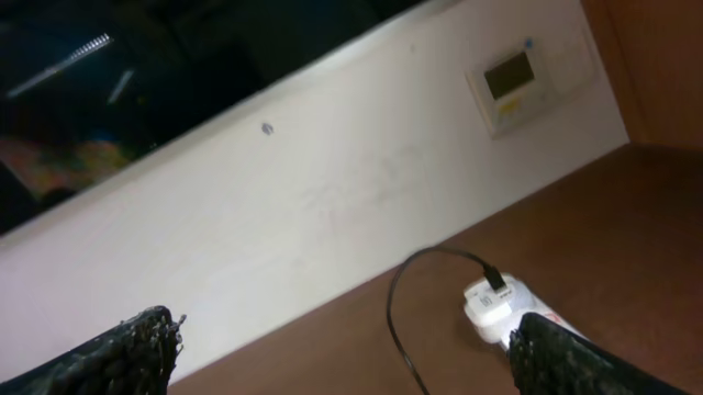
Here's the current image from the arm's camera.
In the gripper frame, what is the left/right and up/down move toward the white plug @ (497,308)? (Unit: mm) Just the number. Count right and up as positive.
[155, -192]
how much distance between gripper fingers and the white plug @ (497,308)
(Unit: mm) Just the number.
331
